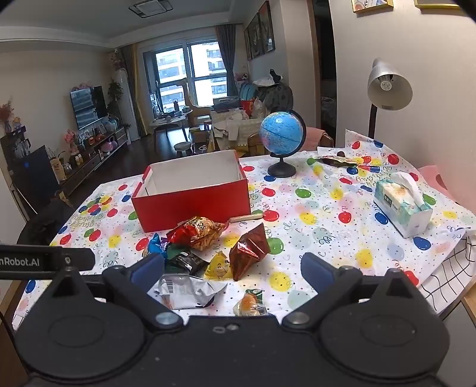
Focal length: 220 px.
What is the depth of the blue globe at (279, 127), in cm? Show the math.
Real size ~ 13.5 cm
Edges: (274, 112), (288, 153)
Size in pixels = sqrt((288 - 274)**2 + (153 - 112)**2) = 43 px
Distance from the camera = focal length * real size / size in pixels = 220 * 13.5 / 43 = 69.1 cm
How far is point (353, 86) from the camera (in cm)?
100.9
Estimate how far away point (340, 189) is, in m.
0.59
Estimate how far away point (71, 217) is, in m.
0.67
